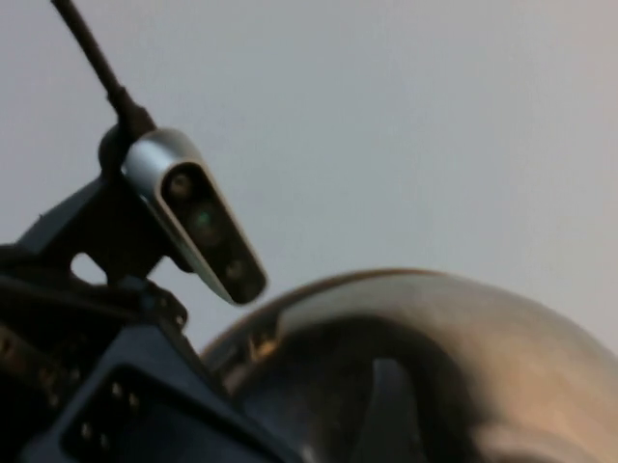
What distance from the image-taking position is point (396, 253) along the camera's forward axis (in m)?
0.475

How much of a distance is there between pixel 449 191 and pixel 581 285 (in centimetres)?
11.9

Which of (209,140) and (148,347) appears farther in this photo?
(209,140)

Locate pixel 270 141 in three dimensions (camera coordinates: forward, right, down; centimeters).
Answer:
(47.6, -2.9, -8.4)

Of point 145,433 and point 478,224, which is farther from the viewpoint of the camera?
point 478,224

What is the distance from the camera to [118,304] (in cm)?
16.2

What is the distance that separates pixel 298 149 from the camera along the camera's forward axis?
1.555 feet

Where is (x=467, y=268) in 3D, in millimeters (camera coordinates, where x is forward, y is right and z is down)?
(461, 126, 19)

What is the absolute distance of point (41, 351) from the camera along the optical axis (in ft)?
0.486

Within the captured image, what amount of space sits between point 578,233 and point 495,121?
0.103 m

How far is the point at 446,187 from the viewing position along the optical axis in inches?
17.95

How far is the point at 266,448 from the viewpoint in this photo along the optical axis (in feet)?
0.438

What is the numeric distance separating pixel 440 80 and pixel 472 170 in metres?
0.072

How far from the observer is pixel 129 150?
0.225 metres

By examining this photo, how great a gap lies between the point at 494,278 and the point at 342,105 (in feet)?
0.590

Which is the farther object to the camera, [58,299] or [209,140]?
[209,140]

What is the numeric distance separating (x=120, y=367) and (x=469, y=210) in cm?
35.6

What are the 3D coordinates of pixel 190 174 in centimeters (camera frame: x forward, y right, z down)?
(23.2, -4.6, -2.8)

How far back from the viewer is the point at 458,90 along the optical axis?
17.41 inches

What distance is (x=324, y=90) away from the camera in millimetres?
462

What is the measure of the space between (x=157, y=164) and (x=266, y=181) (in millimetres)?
261
